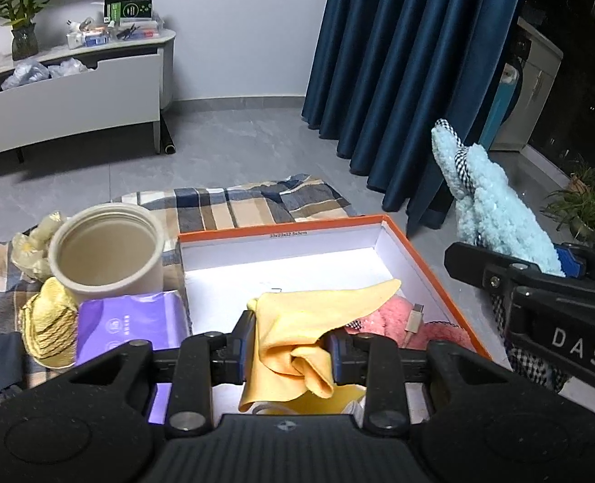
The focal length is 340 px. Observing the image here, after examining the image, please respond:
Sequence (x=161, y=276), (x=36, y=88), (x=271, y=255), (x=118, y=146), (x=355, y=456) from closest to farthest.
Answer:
(x=355, y=456) < (x=161, y=276) < (x=271, y=255) < (x=36, y=88) < (x=118, y=146)

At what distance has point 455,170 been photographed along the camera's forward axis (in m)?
0.184

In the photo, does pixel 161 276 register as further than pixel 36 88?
No

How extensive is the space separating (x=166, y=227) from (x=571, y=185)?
2318 millimetres

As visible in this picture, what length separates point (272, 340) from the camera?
0.124 meters

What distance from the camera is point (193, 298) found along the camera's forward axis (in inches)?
12.31

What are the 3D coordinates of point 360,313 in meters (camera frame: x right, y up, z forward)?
(0.025, -0.028, 0.128)

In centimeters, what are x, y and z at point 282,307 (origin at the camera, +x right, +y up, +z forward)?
(-0.6, -2.7, 13.6)

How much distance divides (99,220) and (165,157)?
1075mm

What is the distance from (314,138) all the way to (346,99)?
0.804ft

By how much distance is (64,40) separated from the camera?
97.9cm

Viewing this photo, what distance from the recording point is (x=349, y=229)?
373 millimetres

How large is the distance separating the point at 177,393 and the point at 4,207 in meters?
1.285

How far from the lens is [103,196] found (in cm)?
98.9

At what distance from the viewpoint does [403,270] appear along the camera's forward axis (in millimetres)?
353

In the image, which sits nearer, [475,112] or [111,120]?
[475,112]

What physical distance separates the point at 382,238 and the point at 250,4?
142.3cm

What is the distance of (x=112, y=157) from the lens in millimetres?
1156

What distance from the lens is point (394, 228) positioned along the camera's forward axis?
370 millimetres

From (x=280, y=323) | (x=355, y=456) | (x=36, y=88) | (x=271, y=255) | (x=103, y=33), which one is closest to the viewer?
(x=355, y=456)

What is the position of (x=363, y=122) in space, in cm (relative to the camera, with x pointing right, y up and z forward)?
(26.6, 48.0, 129.6)

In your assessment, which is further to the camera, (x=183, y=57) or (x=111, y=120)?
(x=183, y=57)

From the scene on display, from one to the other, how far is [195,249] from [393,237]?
0.694 ft
